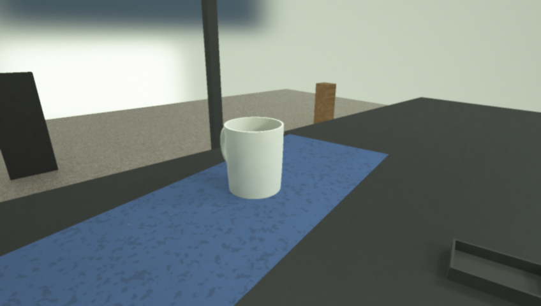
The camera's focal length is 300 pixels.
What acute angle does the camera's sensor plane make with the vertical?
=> 20°.
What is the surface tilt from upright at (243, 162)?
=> 2°.
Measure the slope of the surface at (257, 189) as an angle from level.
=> 87°.
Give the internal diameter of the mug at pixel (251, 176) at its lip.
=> 2.7 in.
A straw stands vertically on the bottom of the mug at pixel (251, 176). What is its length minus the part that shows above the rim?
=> 3.2 in.
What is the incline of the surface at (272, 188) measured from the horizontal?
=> 87°.
